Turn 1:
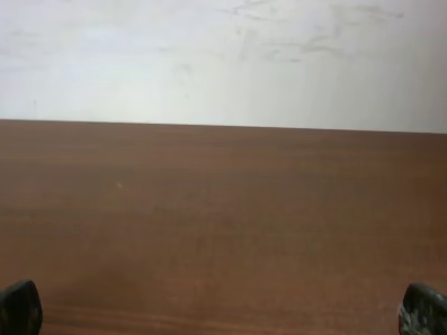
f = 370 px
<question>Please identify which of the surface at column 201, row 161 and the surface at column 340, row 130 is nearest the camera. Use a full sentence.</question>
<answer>In the depth comparison of the surface at column 201, row 161 and the surface at column 340, row 130, the closer one is the surface at column 201, row 161.</answer>
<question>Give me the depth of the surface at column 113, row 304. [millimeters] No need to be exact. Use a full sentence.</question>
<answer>The distance from the camera to the surface at column 113, row 304 comes out to 298 mm.</answer>
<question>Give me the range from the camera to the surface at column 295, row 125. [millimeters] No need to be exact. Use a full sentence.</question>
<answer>The camera is separated from the surface at column 295, row 125 by 620 mm.</answer>
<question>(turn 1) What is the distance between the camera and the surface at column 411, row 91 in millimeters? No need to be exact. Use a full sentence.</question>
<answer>The distance between the lens and the surface at column 411, row 91 is 582 mm.</answer>
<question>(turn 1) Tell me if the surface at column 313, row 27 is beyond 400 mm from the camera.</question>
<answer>yes</answer>
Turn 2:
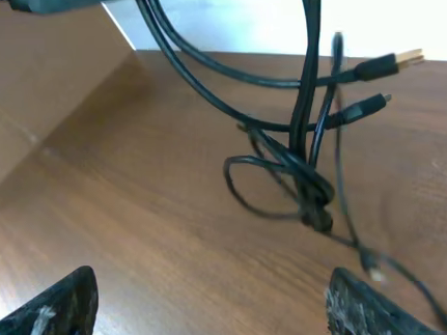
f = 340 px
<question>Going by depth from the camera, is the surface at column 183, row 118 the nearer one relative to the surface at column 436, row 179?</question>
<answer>no</answer>
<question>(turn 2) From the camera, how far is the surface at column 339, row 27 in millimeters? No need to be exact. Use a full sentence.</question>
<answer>The surface at column 339, row 27 lies at roughly 591 mm from the camera.</answer>
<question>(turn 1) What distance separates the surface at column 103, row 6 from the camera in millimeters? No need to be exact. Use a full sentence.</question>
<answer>As far as I can tell, the surface at column 103, row 6 is 544 mm from the camera.</answer>
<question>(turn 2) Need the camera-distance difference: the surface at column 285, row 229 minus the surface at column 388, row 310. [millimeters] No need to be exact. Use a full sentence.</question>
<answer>Relative to the camera, the surface at column 285, row 229 is deeper than the surface at column 388, row 310 by 382 mm.</answer>
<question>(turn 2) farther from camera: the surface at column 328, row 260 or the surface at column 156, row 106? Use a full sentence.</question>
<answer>Comparing how far the surface at column 328, row 260 and the surface at column 156, row 106 are from the camera, the farther is the surface at column 156, row 106.</answer>
